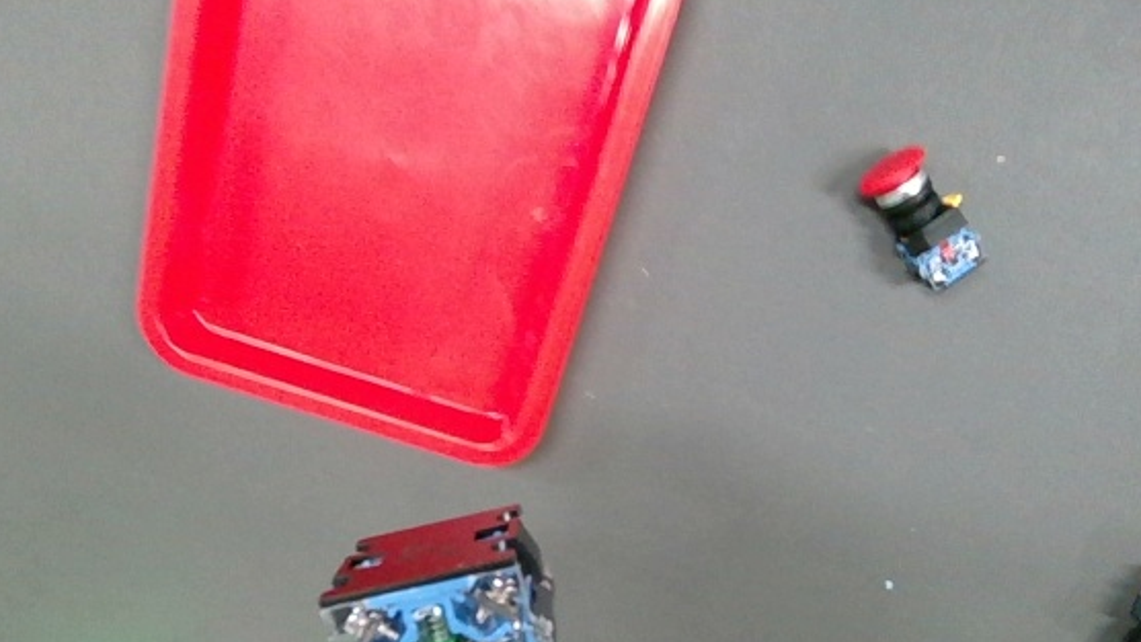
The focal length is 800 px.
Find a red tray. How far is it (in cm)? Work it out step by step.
Pixel: (403, 111)
Endpoints: (158, 143), (616, 200)
Size in pixels = √((616 - 158)² + (200 - 143)²) = 462 px
True size ≈ 27.3 cm
Distance = focal length · true size / size in pixels = 800 · 27.3 / 462 = 47.3 cm
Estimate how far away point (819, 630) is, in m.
0.556
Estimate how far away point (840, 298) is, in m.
0.481
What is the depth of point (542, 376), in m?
0.492
